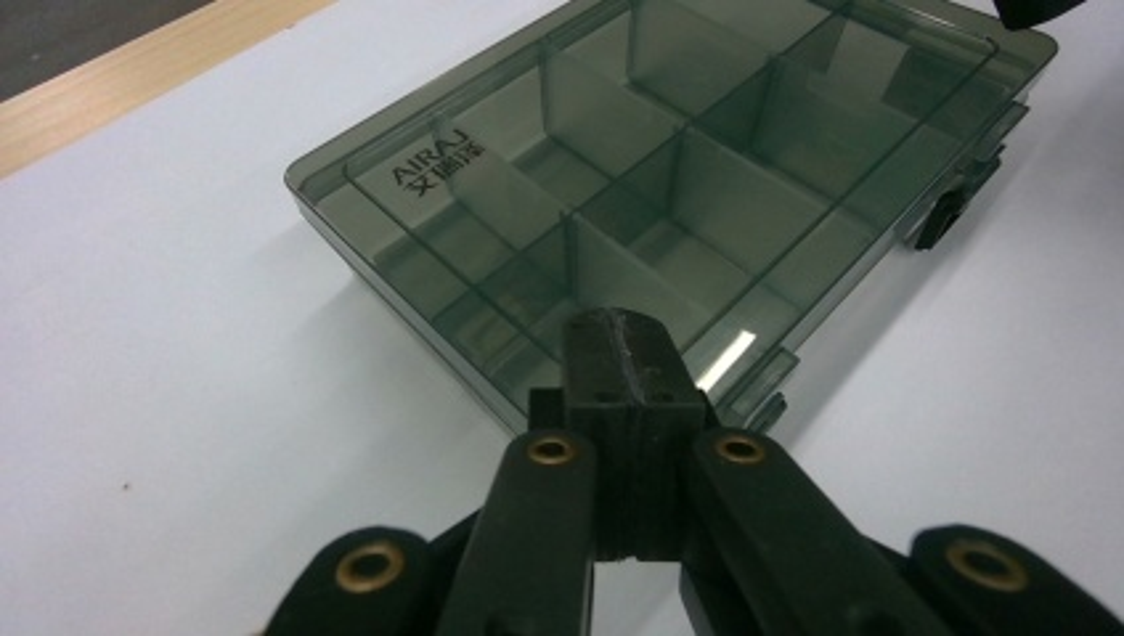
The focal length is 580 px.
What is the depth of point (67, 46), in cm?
146.3
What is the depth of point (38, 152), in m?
0.27
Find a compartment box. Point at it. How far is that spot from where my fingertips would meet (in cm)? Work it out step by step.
Where the fingertips would meet: pixel (614, 351), depth: about 11.2 cm
Compartment box: pixel (672, 162), depth: about 18.9 cm
Forward = object depth - fingertip depth = 18.9 - 11.2 = 7.7 cm
Right of the fingertips: about 2.6 cm
Down from the fingertips: about -5.7 cm
Total distance = sqrt(forward^2 + right^2 + down^2) = sqrt(7.7^2 + 2.6^2 + (-5.7)^2) = 9.9 cm
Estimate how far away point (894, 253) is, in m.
0.20
